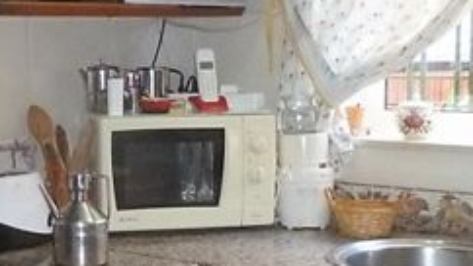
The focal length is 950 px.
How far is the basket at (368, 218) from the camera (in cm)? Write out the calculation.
Opposite edges: (328, 205), (399, 213)
True span parallel to the image plane ≈ 17.8 cm
Apparent span = √((399 - 328)² + (213 - 205)²) = 71 px
Distance = focal length · true span / apparent span = 950 · 17.8 / 71 = 238.2 cm
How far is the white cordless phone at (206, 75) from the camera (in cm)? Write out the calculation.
Opposite edges: (203, 47), (210, 102)
True span parallel to the image plane ≈ 15.5 cm
Apparent span = √((210 - 203)² + (102 - 47)²) = 55 px
Distance = focal length · true span / apparent span = 950 · 15.5 / 55 = 267.7 cm
